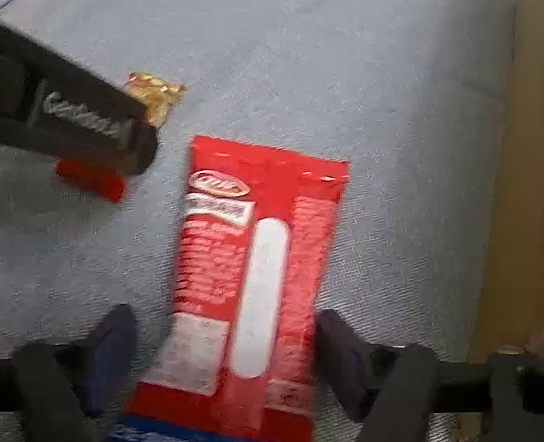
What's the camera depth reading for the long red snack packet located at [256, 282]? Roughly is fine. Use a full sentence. In this image, the depth of the long red snack packet located at [256, 282] is roughly 7 inches.
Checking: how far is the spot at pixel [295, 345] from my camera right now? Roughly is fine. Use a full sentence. Looking through the camera, the spot at pixel [295, 345] is about 6 inches away.
